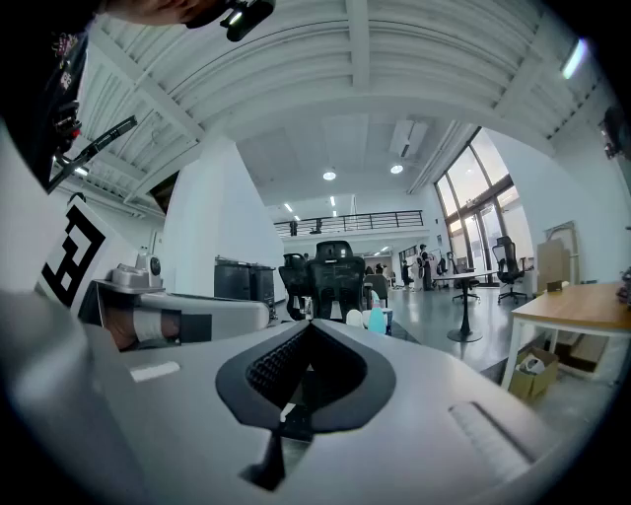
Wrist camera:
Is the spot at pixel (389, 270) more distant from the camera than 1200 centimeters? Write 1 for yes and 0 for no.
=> 0
